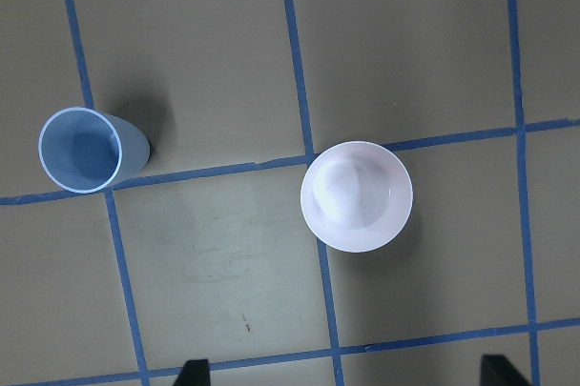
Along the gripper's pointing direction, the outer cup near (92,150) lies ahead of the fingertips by 0.340 m.
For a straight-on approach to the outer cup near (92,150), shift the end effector 0.254 m left and 0.084 m up.
